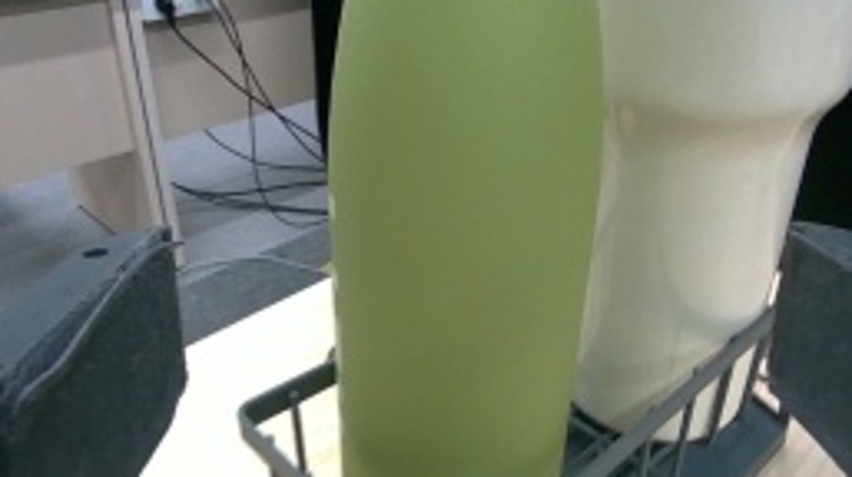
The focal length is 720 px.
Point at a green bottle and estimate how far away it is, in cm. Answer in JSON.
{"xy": [465, 74], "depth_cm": 14.4}
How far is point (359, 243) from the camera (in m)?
0.170
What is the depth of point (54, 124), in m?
1.438
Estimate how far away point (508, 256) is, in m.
0.159
